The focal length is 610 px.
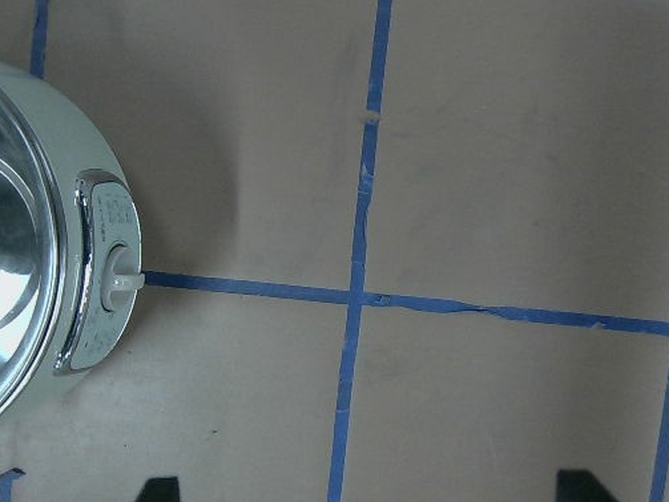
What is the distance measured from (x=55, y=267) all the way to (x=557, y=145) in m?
0.337

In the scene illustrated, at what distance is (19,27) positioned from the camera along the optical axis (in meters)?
0.434

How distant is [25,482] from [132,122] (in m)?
0.279

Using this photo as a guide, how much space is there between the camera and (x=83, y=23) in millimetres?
434

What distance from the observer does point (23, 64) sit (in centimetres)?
43.5

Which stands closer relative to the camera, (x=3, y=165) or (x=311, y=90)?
(x=3, y=165)

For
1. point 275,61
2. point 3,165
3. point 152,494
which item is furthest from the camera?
point 275,61

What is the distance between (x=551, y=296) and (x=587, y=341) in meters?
0.042

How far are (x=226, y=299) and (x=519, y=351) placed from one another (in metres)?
0.215

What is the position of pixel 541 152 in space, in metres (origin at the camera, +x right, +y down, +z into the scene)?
(0.147, -0.070, 0.440)

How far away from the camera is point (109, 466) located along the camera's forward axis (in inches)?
17.72

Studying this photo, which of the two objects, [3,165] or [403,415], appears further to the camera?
[403,415]

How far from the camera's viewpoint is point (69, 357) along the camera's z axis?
0.335 m

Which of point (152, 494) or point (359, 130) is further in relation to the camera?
point (359, 130)

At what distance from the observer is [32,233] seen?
39.3cm

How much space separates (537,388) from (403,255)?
13.8 cm

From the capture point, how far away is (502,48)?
436 mm

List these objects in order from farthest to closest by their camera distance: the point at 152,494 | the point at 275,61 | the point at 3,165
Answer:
the point at 275,61, the point at 3,165, the point at 152,494

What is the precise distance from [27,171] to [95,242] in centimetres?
4.9

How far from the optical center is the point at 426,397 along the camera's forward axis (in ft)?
1.471

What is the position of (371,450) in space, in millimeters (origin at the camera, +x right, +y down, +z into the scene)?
(27, 147, 450)

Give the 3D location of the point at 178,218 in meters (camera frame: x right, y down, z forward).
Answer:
(-0.112, -0.023, 0.441)

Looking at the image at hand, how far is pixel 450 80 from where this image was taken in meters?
0.437
